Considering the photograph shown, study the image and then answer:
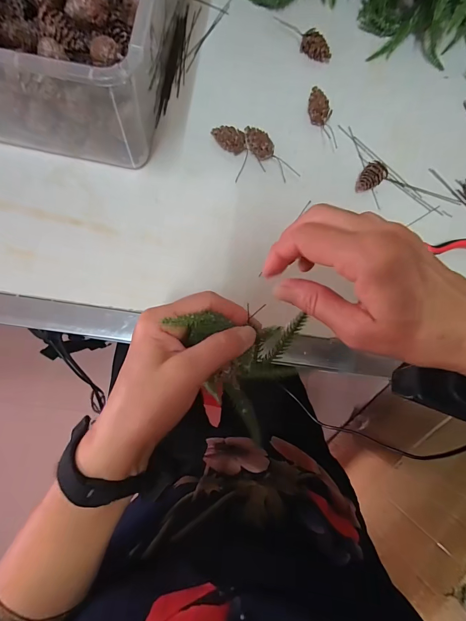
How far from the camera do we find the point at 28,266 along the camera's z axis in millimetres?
322

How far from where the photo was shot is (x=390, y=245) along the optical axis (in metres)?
0.18

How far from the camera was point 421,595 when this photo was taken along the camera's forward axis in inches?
23.83

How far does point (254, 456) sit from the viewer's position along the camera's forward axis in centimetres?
38.1

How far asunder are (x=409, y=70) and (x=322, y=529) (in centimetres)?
50.1

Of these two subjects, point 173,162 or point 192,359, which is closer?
point 192,359

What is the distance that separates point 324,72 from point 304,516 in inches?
18.31

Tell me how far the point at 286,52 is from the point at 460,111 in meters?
0.21

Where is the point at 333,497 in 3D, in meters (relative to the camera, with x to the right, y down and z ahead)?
(0.112, 0.209, 0.372)

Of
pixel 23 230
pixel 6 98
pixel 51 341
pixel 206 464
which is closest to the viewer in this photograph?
pixel 6 98

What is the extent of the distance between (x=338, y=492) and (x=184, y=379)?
0.28 m

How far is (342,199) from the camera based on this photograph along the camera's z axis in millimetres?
360

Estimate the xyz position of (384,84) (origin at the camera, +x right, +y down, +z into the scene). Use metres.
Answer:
(0.175, -0.260, 0.383)

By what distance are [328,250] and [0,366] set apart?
1.27 meters

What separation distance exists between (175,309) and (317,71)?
1.095ft

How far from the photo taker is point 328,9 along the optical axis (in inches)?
15.11

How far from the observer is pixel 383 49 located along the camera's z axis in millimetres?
380

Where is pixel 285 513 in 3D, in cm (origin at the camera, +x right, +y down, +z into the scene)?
(4.8, 18.6, 30.5)

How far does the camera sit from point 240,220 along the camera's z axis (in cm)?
34.5

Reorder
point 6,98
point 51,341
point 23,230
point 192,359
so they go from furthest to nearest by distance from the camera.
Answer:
point 51,341, point 23,230, point 6,98, point 192,359

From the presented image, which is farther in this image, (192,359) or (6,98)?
(6,98)

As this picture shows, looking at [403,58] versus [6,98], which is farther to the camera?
[403,58]

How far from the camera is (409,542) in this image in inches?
26.46
